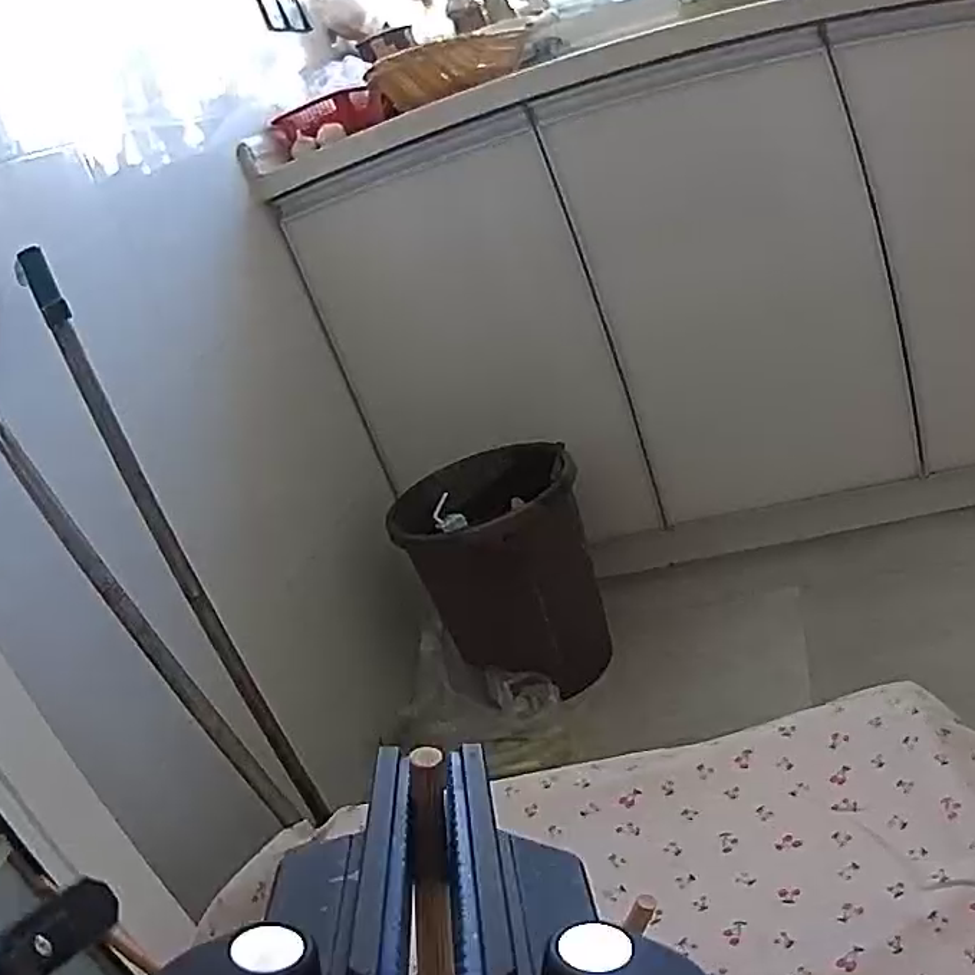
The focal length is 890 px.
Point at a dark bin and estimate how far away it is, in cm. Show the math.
Location: (514, 586)
Endpoints: (429, 593), (591, 560)
Apparent span = sqrt((591 - 429)**2 + (593 - 560)**2) = 165 px
Real span ~ 21.6 cm
Depth = focal length * real span / apparent span = 890 * 21.6 / 165 = 116.5 cm
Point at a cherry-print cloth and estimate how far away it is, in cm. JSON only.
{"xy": [849, 845], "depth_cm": 49.4}
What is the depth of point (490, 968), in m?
0.079
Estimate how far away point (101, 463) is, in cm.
82.9
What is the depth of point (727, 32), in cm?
91.4
